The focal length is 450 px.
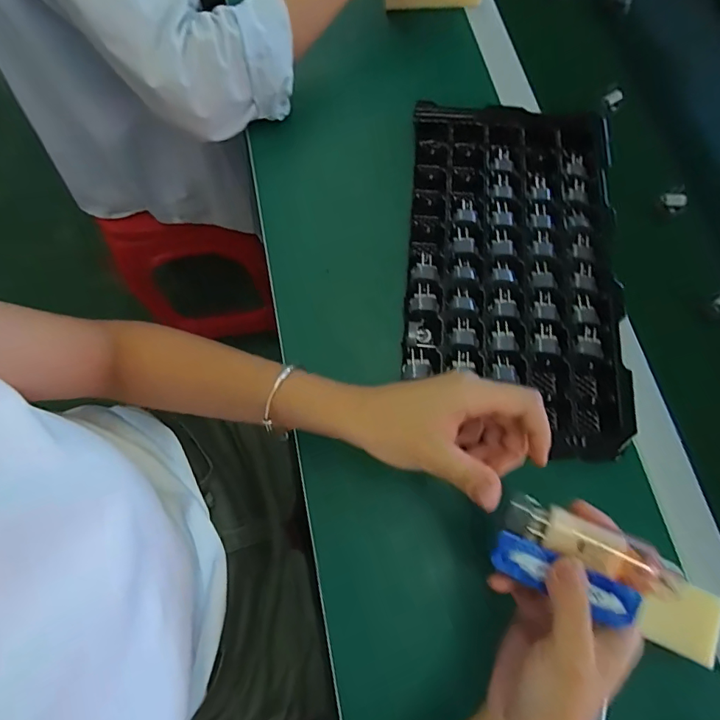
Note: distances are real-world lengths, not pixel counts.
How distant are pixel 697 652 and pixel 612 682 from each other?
128 mm

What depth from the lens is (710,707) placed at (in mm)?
385

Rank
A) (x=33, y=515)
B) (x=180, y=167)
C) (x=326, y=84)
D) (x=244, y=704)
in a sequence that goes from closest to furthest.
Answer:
(x=33, y=515), (x=244, y=704), (x=326, y=84), (x=180, y=167)

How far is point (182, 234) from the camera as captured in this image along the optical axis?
779 millimetres

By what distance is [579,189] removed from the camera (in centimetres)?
45.3

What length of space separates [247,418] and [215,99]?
322mm

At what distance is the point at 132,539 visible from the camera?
257 mm

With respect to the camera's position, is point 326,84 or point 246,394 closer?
point 246,394

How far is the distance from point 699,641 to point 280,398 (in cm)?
35.3

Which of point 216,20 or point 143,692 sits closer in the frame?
point 143,692

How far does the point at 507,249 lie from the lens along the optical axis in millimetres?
438

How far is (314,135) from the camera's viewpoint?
20.46 inches

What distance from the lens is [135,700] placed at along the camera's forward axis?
0.23 m

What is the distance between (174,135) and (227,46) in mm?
245

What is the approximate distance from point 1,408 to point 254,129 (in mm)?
401

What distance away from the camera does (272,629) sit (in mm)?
490

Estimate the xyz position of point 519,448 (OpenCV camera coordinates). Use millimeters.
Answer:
(110, 61, 308)

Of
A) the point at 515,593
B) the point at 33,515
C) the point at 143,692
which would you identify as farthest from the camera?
the point at 515,593

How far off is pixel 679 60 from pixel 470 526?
57.36 inches

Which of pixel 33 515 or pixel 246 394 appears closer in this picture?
pixel 33 515

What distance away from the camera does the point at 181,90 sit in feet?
1.42

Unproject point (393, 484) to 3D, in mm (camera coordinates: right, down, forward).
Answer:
(37, 136, 488)

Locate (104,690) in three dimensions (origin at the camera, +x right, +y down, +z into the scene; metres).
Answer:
(-0.119, 0.154, 0.208)
